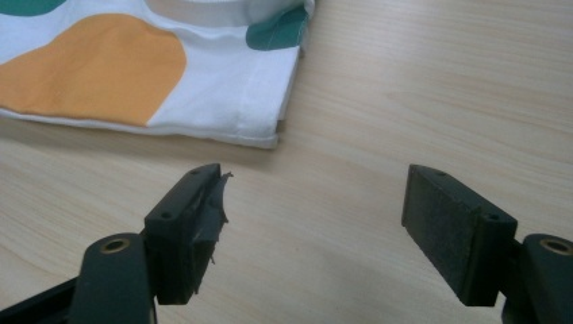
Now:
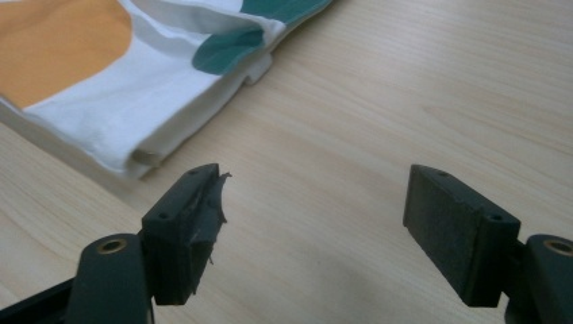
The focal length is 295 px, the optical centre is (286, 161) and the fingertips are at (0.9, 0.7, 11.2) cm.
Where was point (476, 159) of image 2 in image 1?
[441, 137]
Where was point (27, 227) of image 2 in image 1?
[14, 250]
